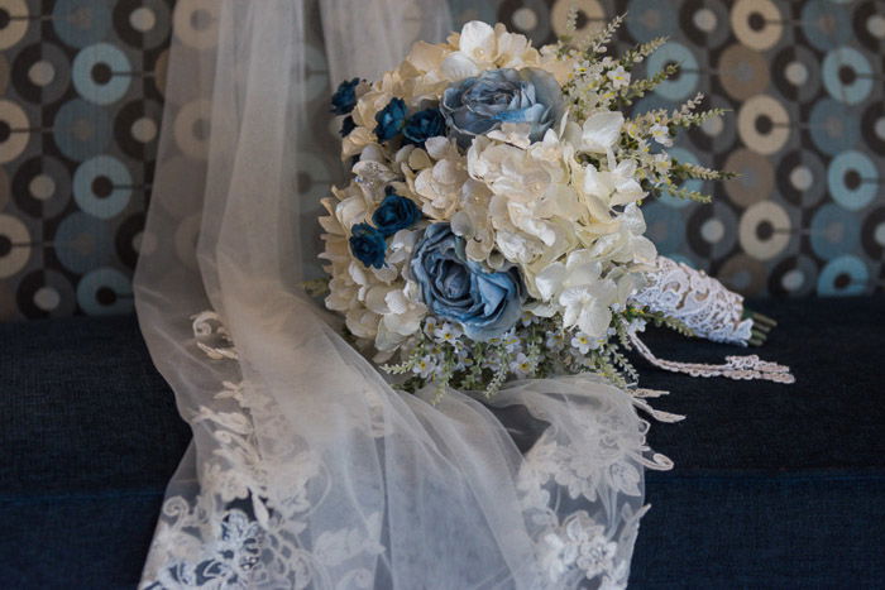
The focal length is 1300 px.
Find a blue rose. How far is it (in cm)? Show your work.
Position in the image: (502, 102)
Edges: (441, 110), (561, 95)
Span in pixels = sqrt((561 - 441)^2 + (110 - 95)^2) = 121 px
Real span ≈ 8.0 cm
Distance = focal length * real span / span in pixels = 1300 * 8.0 / 121 = 86.0 cm
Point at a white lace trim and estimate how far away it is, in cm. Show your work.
Position in the image: (721, 370)
Edges: (630, 343), (794, 377)
Span in pixels = sqrt((794 - 630)^2 + (377 - 343)^2) = 167 px
Real span ≈ 12.9 cm
Distance = focal length * real span / span in pixels = 1300 * 12.9 / 167 = 100.4 cm
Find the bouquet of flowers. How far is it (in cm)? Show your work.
Position in the image: (502, 209)
Edges: (377, 360), (650, 42)
Span in pixels = sqrt((650 - 377)^2 + (360 - 42)^2) = 419 px
Real span ≈ 28.3 cm
Distance = focal length * real span / span in pixels = 1300 * 28.3 / 419 = 87.8 cm
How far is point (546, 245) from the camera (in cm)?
84.4
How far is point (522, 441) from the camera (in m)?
0.846
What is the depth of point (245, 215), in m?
1.033
